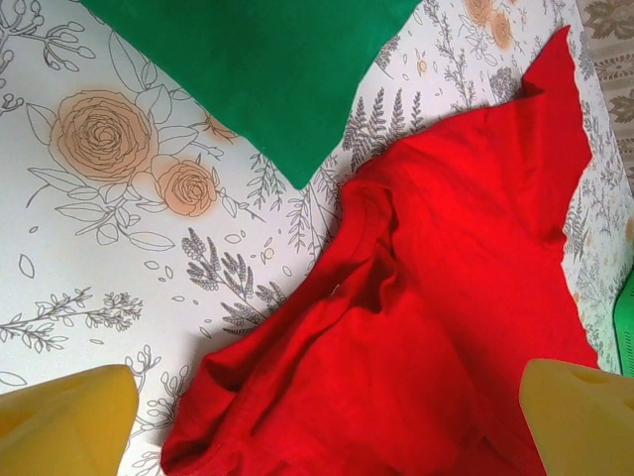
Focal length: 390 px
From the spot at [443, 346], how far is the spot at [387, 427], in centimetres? about 7.8 cm
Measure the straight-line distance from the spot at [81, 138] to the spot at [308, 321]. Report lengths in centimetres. about 13.8 cm
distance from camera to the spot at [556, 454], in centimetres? about 8.2 cm
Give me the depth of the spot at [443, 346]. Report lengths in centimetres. about 30.6 cm
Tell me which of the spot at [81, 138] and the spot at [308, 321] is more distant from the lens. the spot at [308, 321]
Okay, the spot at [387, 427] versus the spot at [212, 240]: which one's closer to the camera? the spot at [212, 240]
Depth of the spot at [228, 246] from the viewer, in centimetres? about 20.3 cm
